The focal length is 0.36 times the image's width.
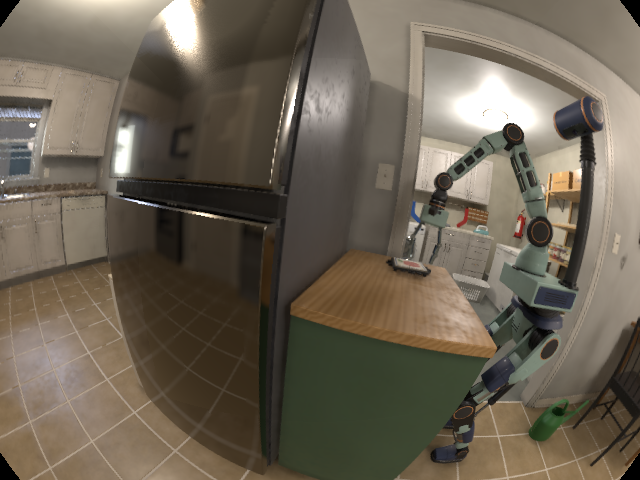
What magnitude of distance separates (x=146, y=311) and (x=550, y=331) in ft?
4.213

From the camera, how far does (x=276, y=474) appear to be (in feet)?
1.930

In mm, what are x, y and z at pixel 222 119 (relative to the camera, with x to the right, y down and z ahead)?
(-169, -209, 339)

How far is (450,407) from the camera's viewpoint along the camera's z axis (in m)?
0.389

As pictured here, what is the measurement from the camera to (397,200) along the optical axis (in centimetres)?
97.2

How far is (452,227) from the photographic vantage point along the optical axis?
3410 mm

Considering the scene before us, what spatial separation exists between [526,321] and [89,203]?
3653 millimetres

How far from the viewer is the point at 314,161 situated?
482 mm

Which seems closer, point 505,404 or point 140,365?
point 140,365

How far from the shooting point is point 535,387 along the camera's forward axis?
826 mm

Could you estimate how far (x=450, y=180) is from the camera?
0.693 m

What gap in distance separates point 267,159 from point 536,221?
83.7 cm

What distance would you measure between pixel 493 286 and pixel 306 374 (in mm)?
3406

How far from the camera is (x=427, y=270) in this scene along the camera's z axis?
30.98 inches

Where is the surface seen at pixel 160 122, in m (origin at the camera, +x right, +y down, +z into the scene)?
(-0.358, -0.263, 0.386)

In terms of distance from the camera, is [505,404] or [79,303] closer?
[505,404]

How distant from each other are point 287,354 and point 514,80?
2.521 meters

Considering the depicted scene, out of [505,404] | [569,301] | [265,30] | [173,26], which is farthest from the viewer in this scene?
[505,404]

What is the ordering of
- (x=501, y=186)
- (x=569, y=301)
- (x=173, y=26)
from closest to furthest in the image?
(x=173, y=26) → (x=569, y=301) → (x=501, y=186)

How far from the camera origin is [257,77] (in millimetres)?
313

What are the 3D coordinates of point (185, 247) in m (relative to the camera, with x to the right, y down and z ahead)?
(-0.264, 0.015, 0.402)

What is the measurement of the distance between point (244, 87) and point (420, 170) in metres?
3.721
